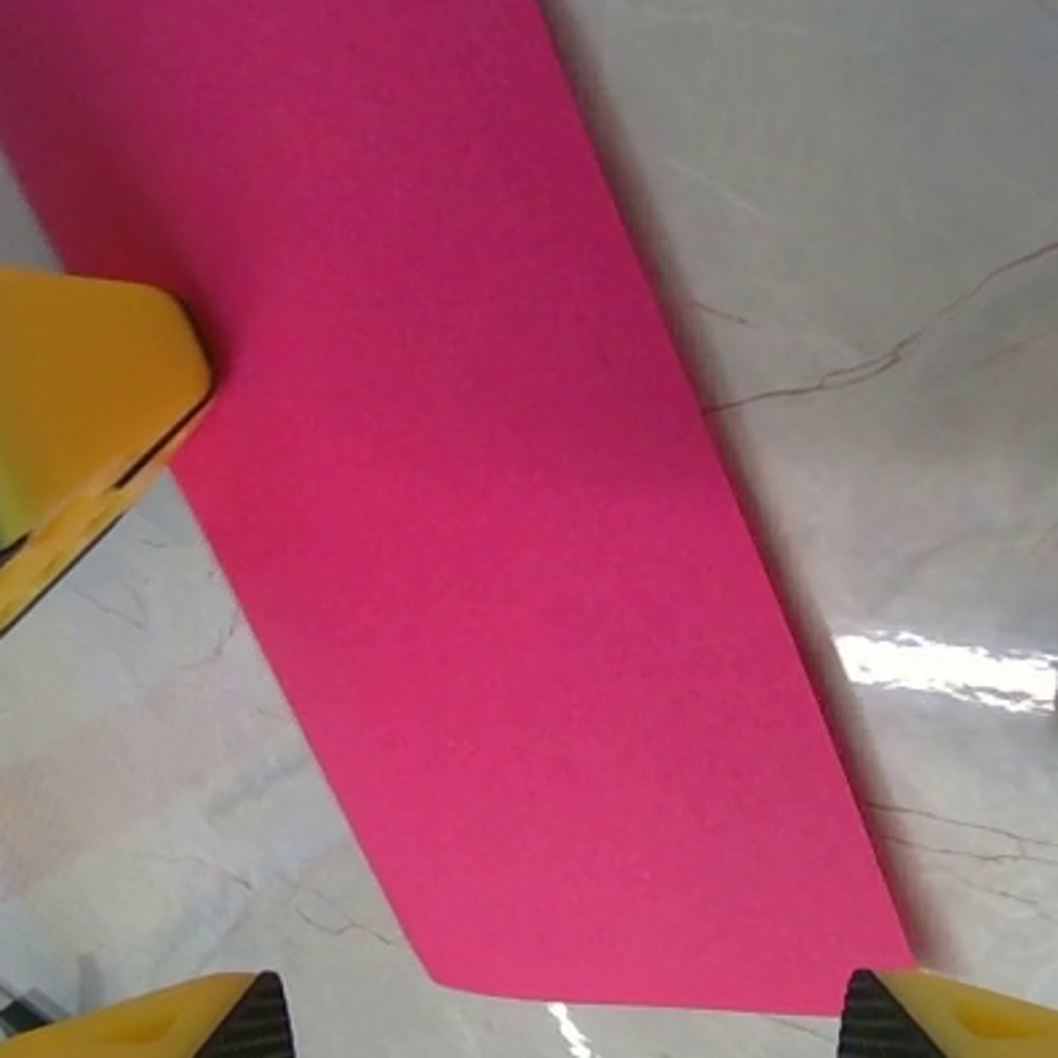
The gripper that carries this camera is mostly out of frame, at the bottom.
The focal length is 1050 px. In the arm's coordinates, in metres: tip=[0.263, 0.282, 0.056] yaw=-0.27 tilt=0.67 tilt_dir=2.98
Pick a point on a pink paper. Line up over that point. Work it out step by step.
Pink paper: pixel (458, 484)
Going straight down, the gripper lands at: (801, 770)
Error right in the picture ≈ -0.050 m
Error up in the picture ≈ 0.024 m
Picture right, in the arm's axes = (cos(yaw), sin(yaw)) = (cos(-0.27), sin(-0.27)) = (0.964, -0.267)
Picture up, in the arm's axes = (-sin(yaw), cos(yaw)) = (0.267, 0.964)
Move = error right × picture right + error up × picture up = -0.050 × (0.964, -0.267) + 0.024 × (0.267, 0.964) = (-0.042, 0.036) m
Goal = tip + move = (0.263, 0.282) + (-0.042, 0.036) = (0.221, 0.318) m
Distance to move = √((-0.042)² + 0.036²) = 0.055 m
Lined up before the move (within 0.02 m)? 0.055 ≥ 0.02, so no
